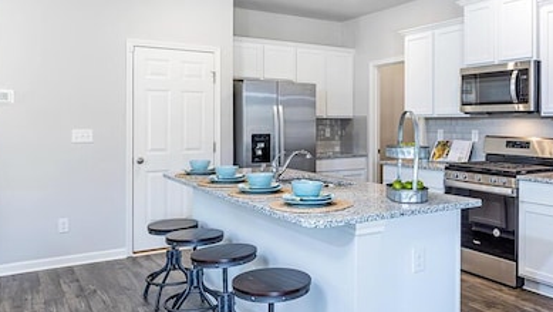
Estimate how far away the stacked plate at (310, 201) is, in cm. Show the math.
Edge pixels: (282, 200), (333, 200)
Actual size ≈ 23.6 cm
Size in the image = 333 − 282 = 51 px
Focal length ≈ 530 px
Distance from the camera = focal length × actual size / size in the image = 530 × 23.6 / 51 = 245.3 cm
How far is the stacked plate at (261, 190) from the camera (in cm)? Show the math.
Edge pixels: (237, 187), (282, 188)
Actual size ≈ 24.2 cm
Size in the image = √((282 − 237)² + (188 − 187)²) = 45 px
Distance from the camera = focal length × actual size / size in the image = 530 × 24.2 / 45 = 285.0 cm
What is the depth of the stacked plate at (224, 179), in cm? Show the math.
Edge pixels: (208, 178), (245, 179)
Actual size ≈ 23.1 cm
Size in the image = √((245 − 208)² + (179 − 178)²) = 37 px
Distance from the camera = focal length × actual size / size in the image = 530 × 23.1 / 37 = 330.9 cm
